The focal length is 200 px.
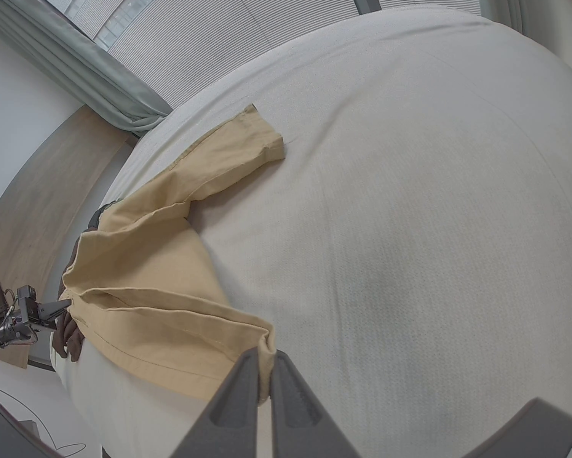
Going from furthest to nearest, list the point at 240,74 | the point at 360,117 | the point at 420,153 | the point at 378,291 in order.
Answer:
1. the point at 240,74
2. the point at 360,117
3. the point at 420,153
4. the point at 378,291

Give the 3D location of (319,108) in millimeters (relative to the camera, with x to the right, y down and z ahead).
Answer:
(50, -170, 258)

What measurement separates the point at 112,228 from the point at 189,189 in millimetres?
130

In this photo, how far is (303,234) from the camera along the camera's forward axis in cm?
16.4

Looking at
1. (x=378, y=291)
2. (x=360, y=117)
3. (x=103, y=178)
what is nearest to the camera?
(x=378, y=291)

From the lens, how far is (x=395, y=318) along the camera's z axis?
0.10 metres

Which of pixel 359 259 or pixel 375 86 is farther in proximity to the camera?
pixel 375 86

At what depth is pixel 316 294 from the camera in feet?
0.44

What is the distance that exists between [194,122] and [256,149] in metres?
0.46

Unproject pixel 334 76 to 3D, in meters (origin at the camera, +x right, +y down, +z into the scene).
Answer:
(0.090, -0.269, 0.301)

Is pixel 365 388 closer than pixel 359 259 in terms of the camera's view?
Yes

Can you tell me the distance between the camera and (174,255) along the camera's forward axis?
188mm

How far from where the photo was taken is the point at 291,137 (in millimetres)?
245

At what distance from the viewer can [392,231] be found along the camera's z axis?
0.13 meters

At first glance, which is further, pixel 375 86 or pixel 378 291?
pixel 375 86

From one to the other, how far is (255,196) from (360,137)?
0.420ft

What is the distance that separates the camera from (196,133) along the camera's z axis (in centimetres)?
45.4

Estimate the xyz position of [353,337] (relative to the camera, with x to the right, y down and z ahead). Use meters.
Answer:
(0.043, 0.066, 0.109)

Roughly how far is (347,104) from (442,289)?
0.783ft

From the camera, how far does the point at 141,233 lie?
7.87 inches

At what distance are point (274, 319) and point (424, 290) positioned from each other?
0.340 feet

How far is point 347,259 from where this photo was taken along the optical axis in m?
0.14

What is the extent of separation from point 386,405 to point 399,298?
0.211 ft
